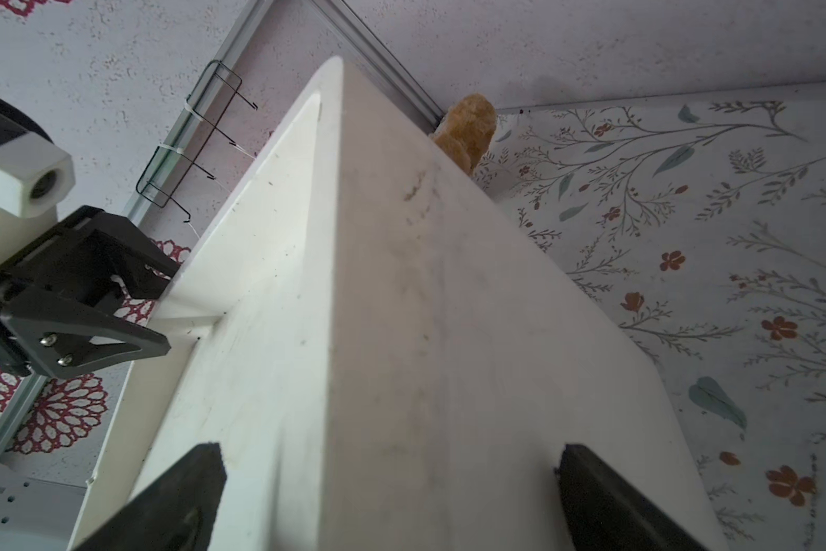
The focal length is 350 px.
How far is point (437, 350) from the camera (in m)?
0.086
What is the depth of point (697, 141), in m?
0.302
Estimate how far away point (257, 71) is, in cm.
61.8
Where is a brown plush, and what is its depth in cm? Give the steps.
Position in the image: (473, 133)
Opposite edges: (446, 115), (489, 145)
Size in the image = sqrt((489 - 446)^2 + (145 - 115)^2) = 52 px
Actual size ≈ 6.7 cm
Distance from the camera = focal length * actual size / size in the image = 350 * 6.7 / 52 = 45.1 cm
